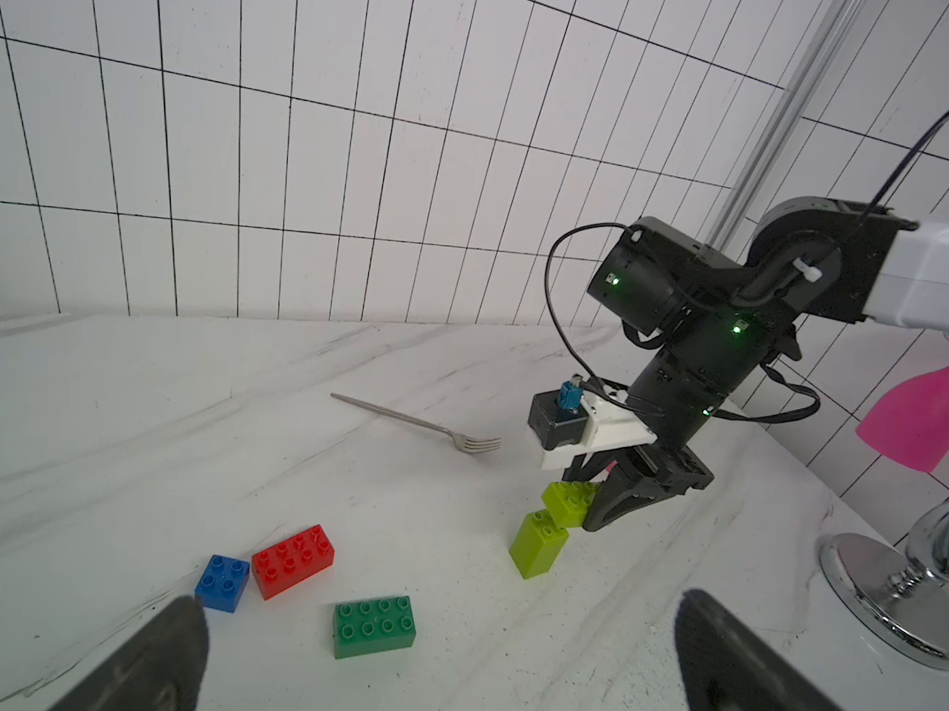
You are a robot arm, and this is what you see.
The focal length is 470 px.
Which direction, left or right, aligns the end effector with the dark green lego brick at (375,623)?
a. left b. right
a
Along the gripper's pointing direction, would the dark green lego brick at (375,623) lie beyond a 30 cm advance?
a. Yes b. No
b
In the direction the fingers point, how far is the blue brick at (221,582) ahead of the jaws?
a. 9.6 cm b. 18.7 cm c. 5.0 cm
b
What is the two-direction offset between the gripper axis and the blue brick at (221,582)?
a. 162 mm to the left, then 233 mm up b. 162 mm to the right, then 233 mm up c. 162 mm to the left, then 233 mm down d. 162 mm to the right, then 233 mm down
c
